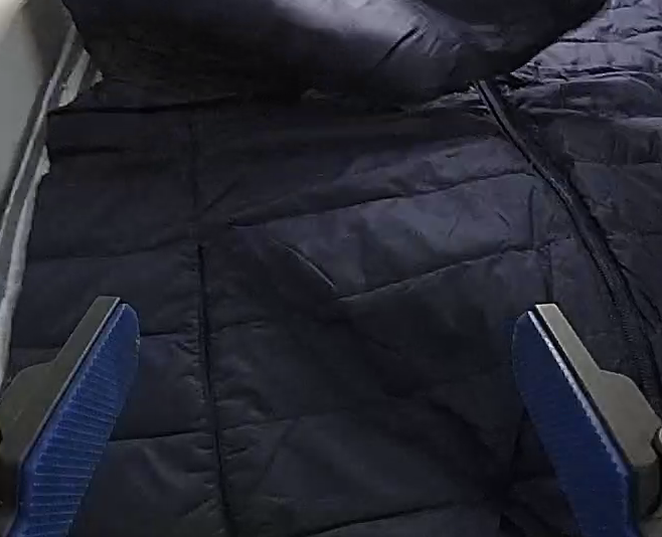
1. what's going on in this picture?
a gripper with two blue ridged fingers is open over a dark quilted garment with a zip, lying on a pale surface.
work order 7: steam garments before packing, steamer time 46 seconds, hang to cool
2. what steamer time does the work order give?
46 seconds
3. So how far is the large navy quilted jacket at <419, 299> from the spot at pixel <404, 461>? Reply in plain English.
Around 7.6 cm.
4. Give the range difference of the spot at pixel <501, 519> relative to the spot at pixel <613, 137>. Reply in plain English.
Close to -12.0 cm.
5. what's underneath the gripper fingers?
a dark quilted garment
